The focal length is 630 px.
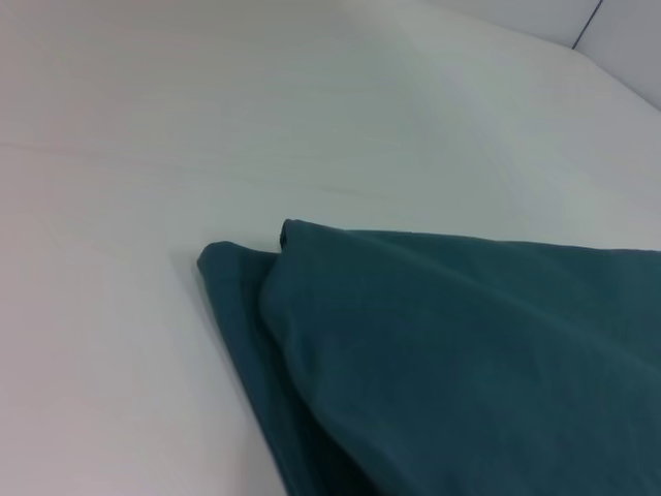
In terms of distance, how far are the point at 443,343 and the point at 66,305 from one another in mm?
179

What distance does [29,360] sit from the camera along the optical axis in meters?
0.24

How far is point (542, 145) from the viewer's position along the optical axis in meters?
0.66

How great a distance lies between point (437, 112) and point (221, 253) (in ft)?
1.22

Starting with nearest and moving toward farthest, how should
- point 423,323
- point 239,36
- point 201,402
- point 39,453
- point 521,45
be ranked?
point 39,453, point 201,402, point 423,323, point 239,36, point 521,45

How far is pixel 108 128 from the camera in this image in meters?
0.38

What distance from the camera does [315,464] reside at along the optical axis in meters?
0.25

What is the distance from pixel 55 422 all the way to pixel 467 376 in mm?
183

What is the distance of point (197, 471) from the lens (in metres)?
0.23

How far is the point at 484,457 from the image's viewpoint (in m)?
0.27

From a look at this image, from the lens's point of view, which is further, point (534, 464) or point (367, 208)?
point (367, 208)

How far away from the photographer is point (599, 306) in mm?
428

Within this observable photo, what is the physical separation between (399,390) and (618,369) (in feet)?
0.52

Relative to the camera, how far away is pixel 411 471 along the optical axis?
0.25 metres

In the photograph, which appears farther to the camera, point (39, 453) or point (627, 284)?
point (627, 284)

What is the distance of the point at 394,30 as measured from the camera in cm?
81.2

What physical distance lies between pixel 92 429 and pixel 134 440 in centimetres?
1.5

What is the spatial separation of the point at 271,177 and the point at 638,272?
0.30 metres

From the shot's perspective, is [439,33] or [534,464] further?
[439,33]

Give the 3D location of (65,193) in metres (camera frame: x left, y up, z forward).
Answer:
(0.129, 0.030, 0.319)

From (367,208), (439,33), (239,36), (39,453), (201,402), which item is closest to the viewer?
(39,453)

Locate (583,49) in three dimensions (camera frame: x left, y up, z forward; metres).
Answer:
(-0.481, 0.378, 1.179)

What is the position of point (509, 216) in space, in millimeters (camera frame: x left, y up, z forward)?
(-145, 28, 492)
